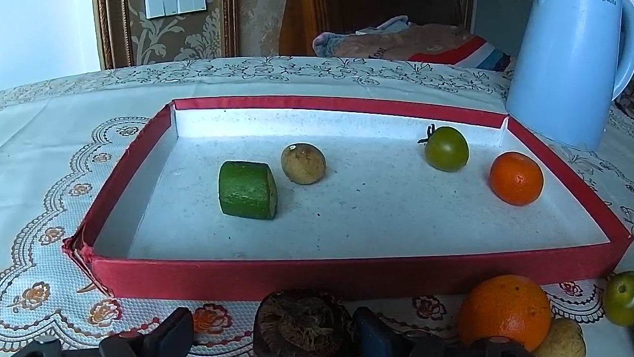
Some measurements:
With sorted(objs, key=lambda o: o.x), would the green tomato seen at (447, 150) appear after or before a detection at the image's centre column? after
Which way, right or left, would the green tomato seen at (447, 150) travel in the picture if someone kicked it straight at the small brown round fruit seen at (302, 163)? left
